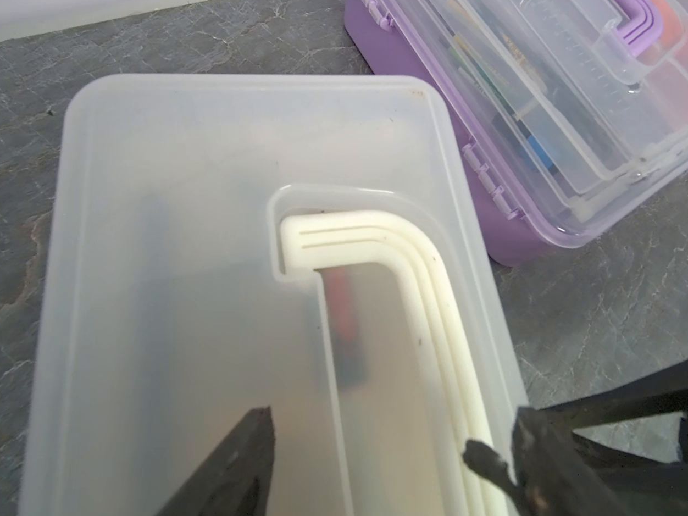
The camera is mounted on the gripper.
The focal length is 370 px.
gripper nearer the purple toolbox at (537,67) vs the white handle at (354,239) ... the white handle
